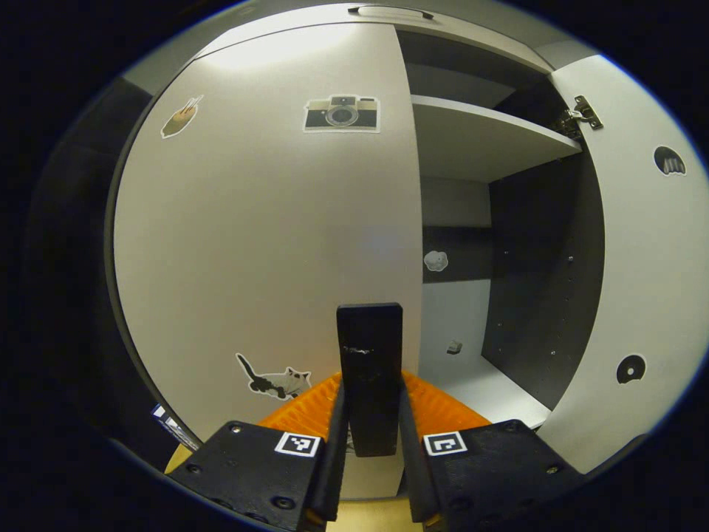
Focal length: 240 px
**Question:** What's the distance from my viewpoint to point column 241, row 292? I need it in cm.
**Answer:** 12.9 cm.

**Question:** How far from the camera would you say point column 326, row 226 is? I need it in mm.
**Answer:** 127 mm.

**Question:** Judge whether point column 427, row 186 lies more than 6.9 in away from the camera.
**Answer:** Yes.

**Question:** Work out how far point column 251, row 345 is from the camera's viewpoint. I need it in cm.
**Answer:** 13.4 cm.

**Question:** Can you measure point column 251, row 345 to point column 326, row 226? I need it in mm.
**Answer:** 97 mm.

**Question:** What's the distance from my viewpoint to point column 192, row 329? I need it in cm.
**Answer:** 13.1 cm.

